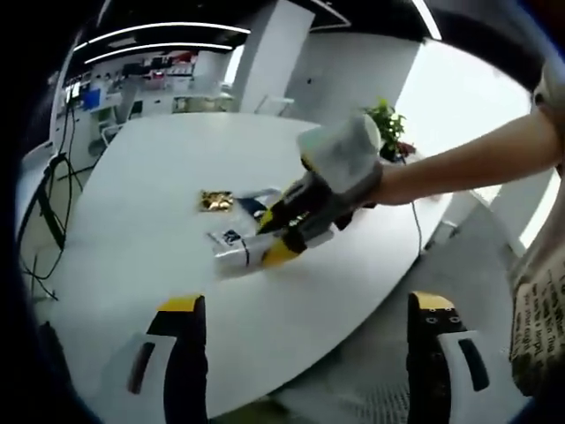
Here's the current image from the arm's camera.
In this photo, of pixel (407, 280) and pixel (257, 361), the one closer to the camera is pixel (257, 361).
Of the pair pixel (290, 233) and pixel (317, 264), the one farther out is pixel (317, 264).
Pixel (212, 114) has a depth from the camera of 34 in.
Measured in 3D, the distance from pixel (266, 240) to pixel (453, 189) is 10 in.
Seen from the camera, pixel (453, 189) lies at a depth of 7 in.
